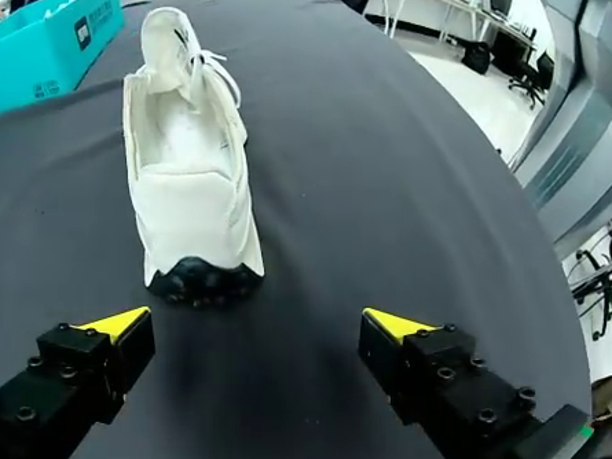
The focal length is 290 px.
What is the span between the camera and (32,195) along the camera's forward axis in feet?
0.679

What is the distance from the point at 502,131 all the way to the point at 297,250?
2.640m

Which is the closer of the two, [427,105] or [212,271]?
[212,271]

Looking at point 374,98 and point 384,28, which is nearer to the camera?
point 374,98

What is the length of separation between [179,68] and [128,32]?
1.593 feet

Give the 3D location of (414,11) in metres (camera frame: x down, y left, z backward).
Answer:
(-2.719, -1.557, -2.790)

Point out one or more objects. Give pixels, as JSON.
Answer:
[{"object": "shoe", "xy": [186, 161]}]

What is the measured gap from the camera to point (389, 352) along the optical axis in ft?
0.294

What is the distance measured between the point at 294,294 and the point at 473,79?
3.488 metres

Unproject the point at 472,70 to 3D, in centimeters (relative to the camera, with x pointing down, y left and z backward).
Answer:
(-183.0, -213.6, -274.1)

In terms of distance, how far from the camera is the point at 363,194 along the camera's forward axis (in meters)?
0.282

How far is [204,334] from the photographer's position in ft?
0.621

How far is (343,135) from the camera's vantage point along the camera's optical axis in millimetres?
326

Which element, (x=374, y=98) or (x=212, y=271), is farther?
(x=374, y=98)

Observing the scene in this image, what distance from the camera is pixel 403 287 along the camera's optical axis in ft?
0.777

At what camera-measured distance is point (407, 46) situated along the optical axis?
2.634 metres

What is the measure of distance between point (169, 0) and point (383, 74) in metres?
0.679

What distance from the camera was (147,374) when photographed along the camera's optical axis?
0.164 meters
